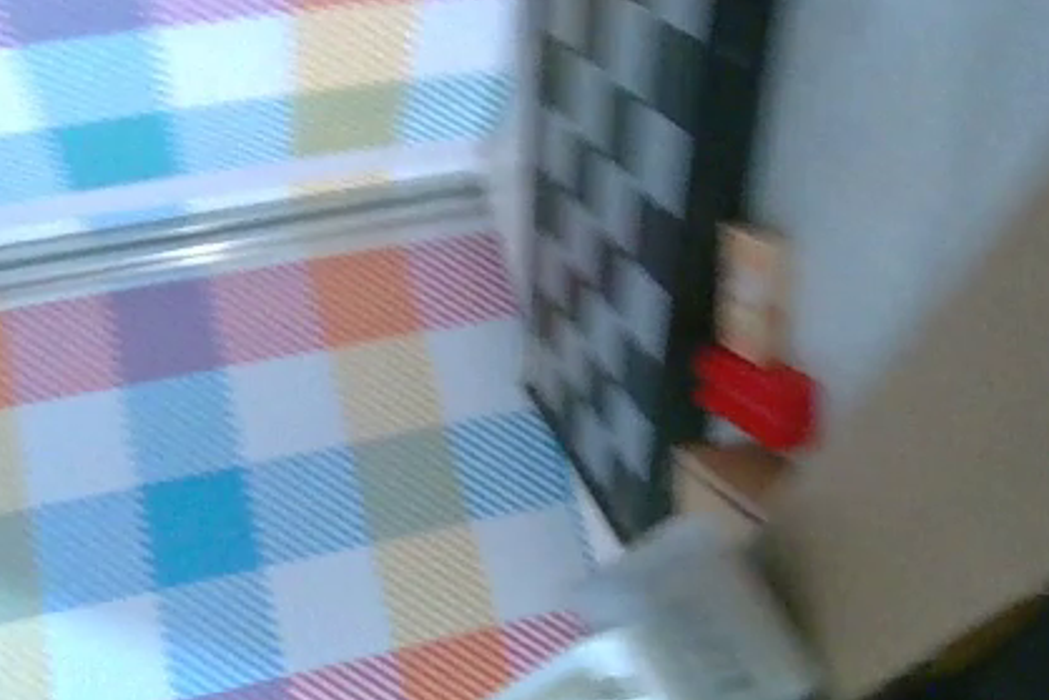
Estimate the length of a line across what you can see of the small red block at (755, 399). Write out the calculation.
Real size ≈ 3.4 cm
Edges: (744, 433), (767, 364)
Size in the image = sqrt((767 - 744)^2 + (433 - 364)^2) = 73 px
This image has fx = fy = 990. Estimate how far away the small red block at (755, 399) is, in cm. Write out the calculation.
Distance = focal length * real size / size in the image = 990 * 3.4 / 73 = 46.1 cm
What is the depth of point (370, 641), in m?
0.789
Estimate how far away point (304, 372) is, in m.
0.851
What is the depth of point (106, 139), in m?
0.718
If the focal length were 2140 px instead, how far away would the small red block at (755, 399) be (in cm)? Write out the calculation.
Distance = focal length * real size / size in the image = 2140 * 3.4 / 73 = 99.7 cm
